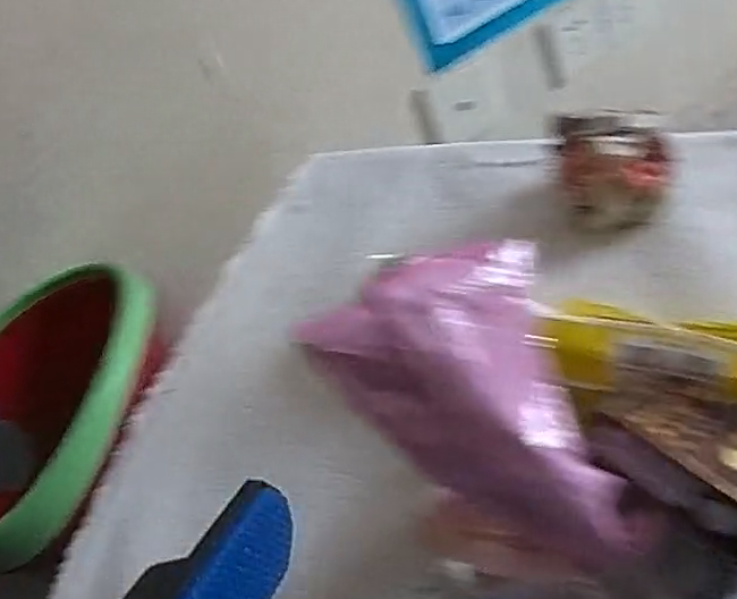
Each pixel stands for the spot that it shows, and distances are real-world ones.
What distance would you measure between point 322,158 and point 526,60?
0.34 metres

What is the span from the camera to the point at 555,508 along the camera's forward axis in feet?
0.65

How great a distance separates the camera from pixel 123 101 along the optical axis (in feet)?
1.84

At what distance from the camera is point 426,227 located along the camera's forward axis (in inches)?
17.07

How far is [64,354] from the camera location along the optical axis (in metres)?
0.58

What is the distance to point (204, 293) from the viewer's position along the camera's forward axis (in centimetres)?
68.1

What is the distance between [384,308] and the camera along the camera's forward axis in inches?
7.99

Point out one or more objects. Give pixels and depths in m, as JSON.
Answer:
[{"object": "yellow packet", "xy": [683, 355], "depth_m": 0.247}, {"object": "pink bag", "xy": [467, 372], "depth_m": 0.193}]

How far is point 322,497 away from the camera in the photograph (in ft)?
1.08

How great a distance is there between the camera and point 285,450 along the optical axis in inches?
14.11

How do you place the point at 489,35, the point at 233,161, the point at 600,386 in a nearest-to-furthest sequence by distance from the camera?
the point at 600,386 < the point at 233,161 < the point at 489,35

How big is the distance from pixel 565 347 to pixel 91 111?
0.46 metres

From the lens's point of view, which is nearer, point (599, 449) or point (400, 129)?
point (599, 449)

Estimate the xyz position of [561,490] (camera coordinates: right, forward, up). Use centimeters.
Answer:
(5.5, 19.4, -5.7)

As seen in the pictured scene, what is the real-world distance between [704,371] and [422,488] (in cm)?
13.7

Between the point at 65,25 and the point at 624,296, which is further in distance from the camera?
the point at 65,25

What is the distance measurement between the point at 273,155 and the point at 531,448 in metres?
0.52

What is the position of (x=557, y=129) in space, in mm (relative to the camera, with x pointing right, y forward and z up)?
(101, 365, 94)
